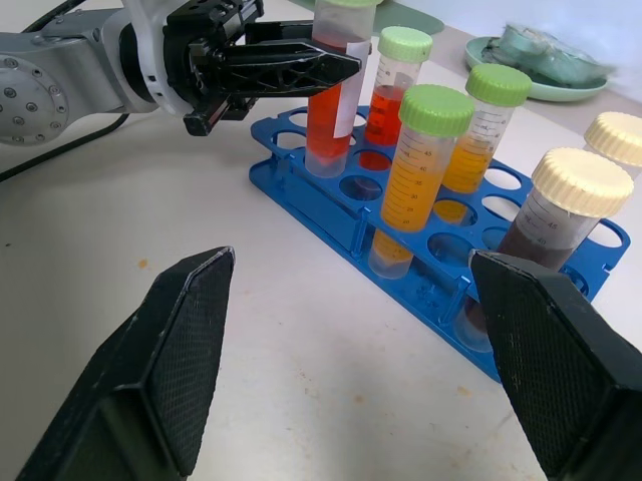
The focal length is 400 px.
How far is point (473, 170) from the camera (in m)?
0.256
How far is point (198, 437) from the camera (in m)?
0.075
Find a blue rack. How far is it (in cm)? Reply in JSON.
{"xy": [339, 207], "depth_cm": 25.8}
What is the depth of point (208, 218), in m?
0.290
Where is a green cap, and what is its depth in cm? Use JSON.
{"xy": [437, 110], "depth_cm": 18.1}
